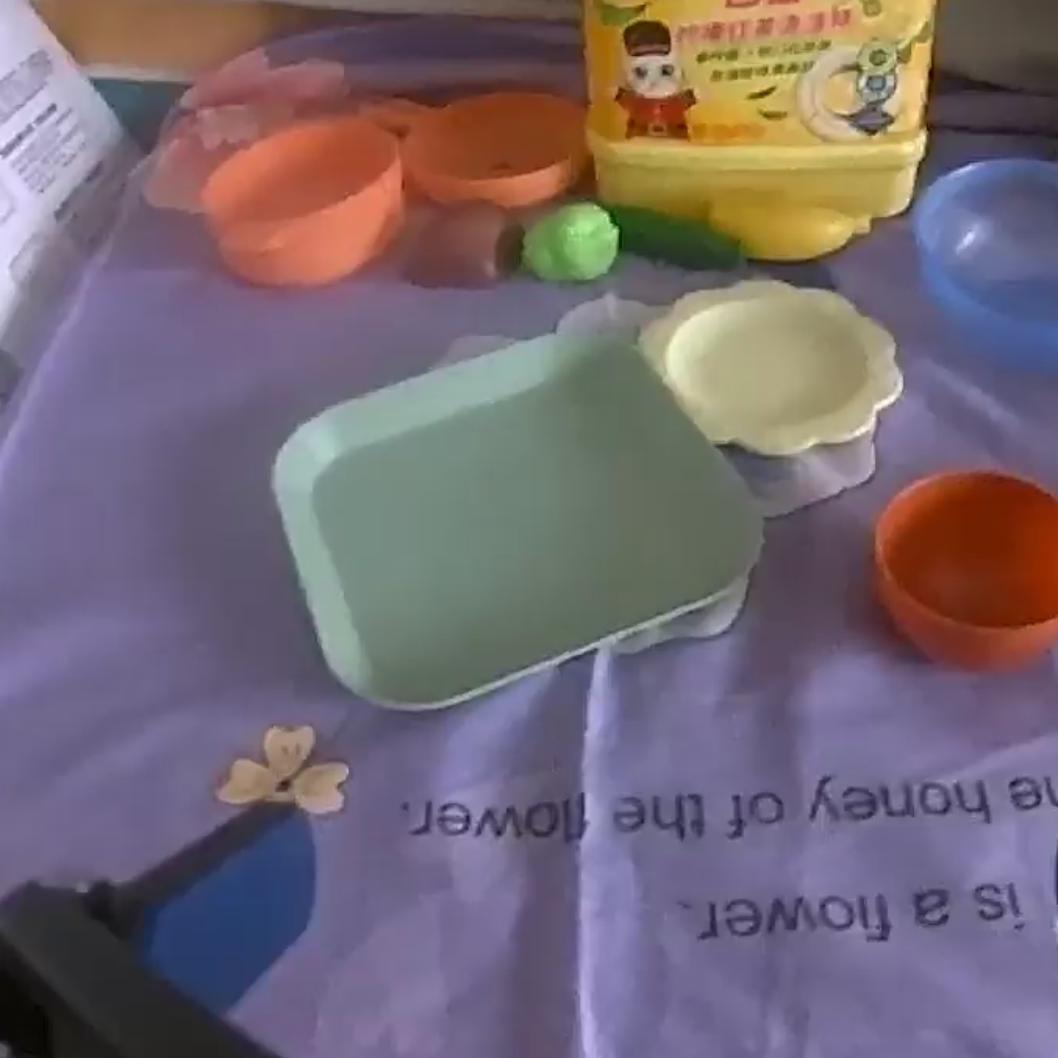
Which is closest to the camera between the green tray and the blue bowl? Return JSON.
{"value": "green tray"}
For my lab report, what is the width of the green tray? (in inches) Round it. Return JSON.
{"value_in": 6}
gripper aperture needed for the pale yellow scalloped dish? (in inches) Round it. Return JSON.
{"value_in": 4}
